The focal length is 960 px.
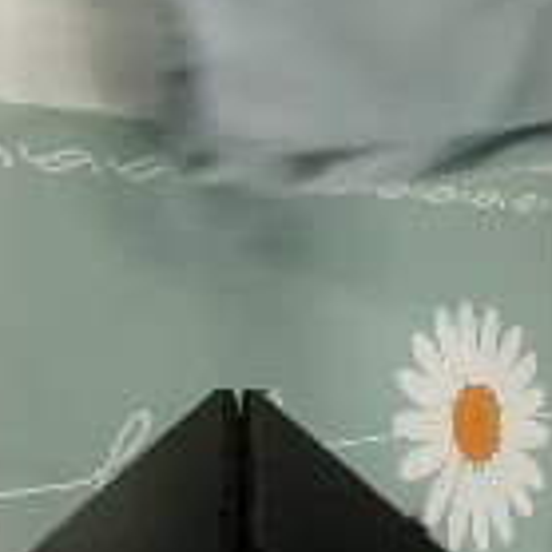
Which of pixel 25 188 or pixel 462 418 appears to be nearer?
pixel 25 188

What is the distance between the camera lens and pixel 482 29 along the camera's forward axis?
0.498 metres

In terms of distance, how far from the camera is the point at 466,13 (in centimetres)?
49.2

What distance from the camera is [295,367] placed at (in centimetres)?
40.0

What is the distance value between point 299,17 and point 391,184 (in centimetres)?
8.8

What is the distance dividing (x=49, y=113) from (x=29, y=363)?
0.089m

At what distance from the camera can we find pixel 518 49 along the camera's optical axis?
1.677ft

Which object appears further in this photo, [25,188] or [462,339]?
[462,339]

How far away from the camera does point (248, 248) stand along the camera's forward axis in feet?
1.280

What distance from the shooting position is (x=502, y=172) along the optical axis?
0.508 m

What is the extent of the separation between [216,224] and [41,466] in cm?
11.8

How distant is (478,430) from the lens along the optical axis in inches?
18.66

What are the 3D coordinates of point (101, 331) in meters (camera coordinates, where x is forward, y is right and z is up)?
(0.341, -0.063, -0.020)

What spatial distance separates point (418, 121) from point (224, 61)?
0.119 m

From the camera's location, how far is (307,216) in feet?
1.359

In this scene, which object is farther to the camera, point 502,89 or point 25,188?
point 502,89

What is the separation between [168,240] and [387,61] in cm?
15.9

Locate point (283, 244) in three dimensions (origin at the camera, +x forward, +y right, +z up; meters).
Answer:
(0.404, 0.003, 0.013)

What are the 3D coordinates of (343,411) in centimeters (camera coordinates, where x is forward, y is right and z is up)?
(41.5, 2.9, -5.9)

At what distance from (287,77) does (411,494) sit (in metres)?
0.196

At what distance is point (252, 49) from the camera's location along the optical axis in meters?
0.403
